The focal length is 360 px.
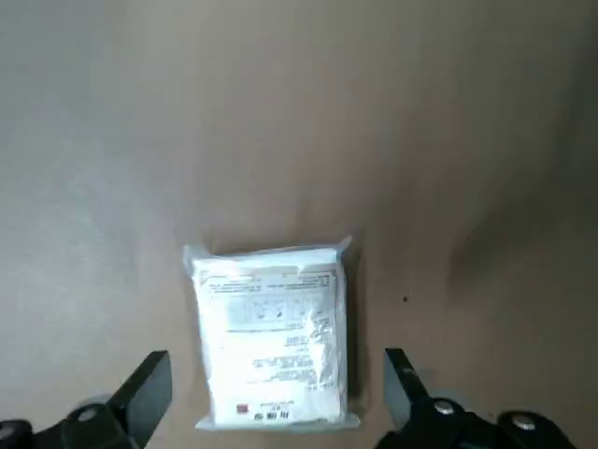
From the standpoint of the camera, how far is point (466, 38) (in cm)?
17.1

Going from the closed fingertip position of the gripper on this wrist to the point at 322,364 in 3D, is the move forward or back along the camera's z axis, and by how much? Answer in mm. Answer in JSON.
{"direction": "forward", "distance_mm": 27}

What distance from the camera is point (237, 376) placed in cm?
18.4

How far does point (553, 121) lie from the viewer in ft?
0.584

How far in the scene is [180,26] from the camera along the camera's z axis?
17.2cm

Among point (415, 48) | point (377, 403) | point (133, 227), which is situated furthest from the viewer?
point (377, 403)

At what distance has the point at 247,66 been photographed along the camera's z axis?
176mm

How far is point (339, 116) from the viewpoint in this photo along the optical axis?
180mm

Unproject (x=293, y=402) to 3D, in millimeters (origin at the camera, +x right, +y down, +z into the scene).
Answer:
(-3, 92, 187)

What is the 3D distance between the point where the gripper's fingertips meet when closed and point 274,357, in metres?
0.029

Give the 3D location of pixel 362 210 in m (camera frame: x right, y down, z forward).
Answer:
(0.032, -0.008, 0.190)

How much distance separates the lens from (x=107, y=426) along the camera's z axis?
0.298 ft

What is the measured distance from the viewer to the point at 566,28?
16.9cm

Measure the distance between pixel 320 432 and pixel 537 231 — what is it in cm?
17.0

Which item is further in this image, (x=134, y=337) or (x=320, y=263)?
(x=134, y=337)

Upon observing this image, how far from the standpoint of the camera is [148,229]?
194 mm

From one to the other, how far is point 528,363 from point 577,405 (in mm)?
42

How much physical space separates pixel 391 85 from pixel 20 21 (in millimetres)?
182

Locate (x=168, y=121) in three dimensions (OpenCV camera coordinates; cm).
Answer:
(-6.6, -5.3, 18.2)

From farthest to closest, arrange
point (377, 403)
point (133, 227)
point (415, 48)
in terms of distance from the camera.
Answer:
point (377, 403) > point (133, 227) > point (415, 48)

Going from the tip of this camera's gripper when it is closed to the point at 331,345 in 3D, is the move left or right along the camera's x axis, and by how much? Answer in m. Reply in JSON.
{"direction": "right", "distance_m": 0.024}

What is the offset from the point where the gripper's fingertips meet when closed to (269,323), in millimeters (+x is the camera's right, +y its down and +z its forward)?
(-7, -7, 23)

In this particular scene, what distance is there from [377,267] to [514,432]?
0.114 m

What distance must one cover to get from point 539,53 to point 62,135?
24.0cm

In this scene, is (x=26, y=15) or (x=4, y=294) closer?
(x=26, y=15)

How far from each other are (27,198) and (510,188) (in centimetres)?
25.4

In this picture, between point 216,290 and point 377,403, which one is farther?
point 377,403
